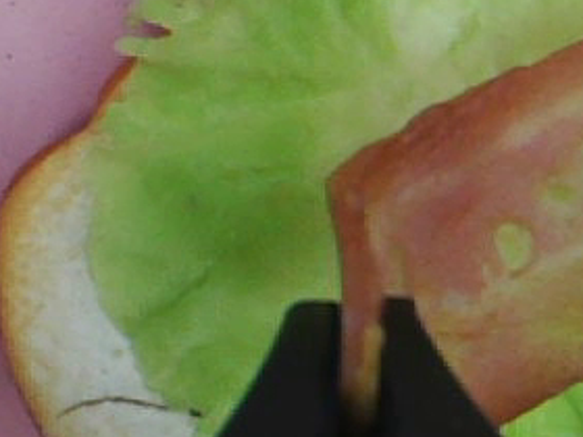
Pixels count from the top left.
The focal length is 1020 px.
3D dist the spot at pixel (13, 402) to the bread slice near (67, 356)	2.4 centimeters.
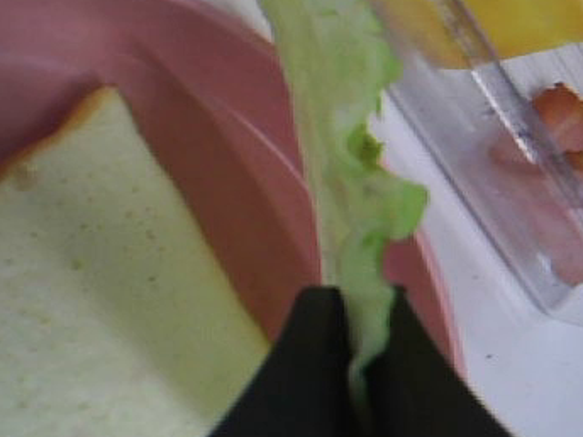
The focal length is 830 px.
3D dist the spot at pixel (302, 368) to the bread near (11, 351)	8.9 centimeters.
